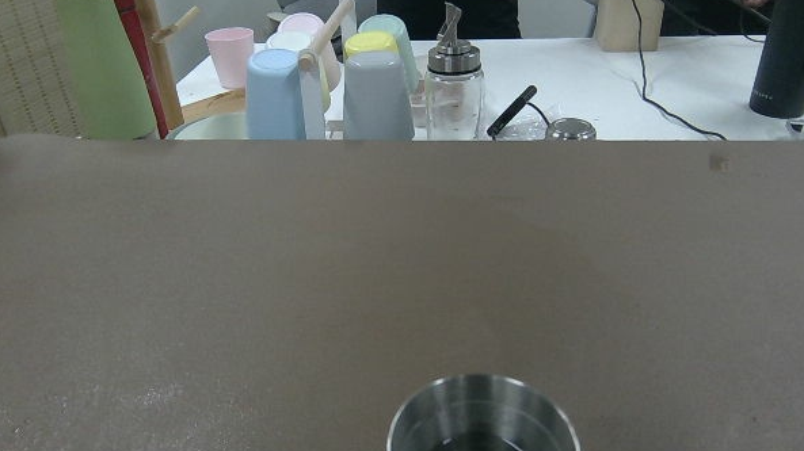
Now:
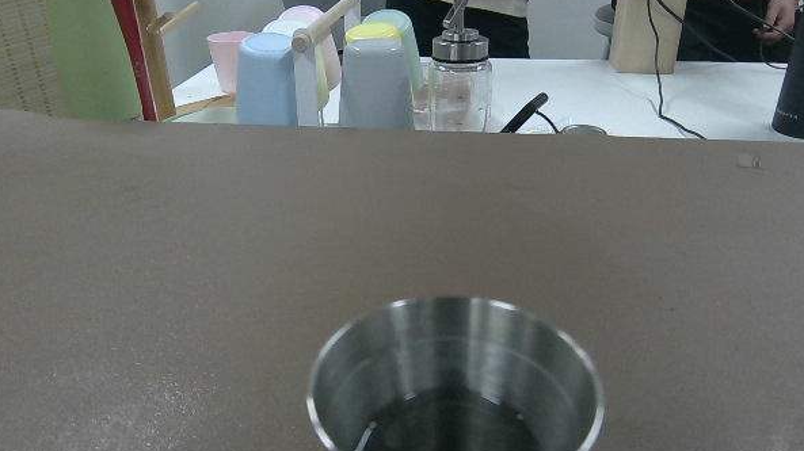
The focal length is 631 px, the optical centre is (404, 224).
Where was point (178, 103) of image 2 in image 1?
[183, 105]
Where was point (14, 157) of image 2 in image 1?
[50, 184]
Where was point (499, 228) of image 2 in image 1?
[498, 241]
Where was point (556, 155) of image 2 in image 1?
[547, 164]
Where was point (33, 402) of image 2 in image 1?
[119, 423]
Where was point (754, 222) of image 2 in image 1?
[721, 226]
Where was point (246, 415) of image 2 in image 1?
[298, 426]
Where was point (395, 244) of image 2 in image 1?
[407, 261]
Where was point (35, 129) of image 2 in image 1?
[63, 152]
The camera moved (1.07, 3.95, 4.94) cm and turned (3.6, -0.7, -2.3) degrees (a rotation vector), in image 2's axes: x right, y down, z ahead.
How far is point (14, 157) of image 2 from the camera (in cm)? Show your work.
In image 1: (50, 184)
Lens distortion: small
Without the rotation = (50, 184) rotated by (-3.6, 0.7, 2.3) degrees = (62, 210)
Shift in y = 210 - 157 = 53 px
Pixels from centre = 210 - 224 = -14 px
Depth = (focal length · move down - pixels from centre · move ahead) / shift = (631 · 3.95 - (-14) · 4.94) / 53 = (2492.45 - (-69.16)) / 53 = 2561.61 / 53 = 48.3 cm
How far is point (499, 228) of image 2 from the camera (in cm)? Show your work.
In image 1: (498, 241)
Lens distortion: small
Without the rotation = (498, 241) rotated by (-3.6, 0.7, 2.3) degrees = (505, 285)
Shift in y = 285 - 228 = 57 px
Pixels from centre = 285 - 224 = 61 px
Depth = (focal length · move down - pixels from centre · move ahead) / shift = (631 · 3.95 - 61 · 4.94) / 57 = (2492.45 - 301.34) / 57 = 2191.11 / 57 = 38.4 cm
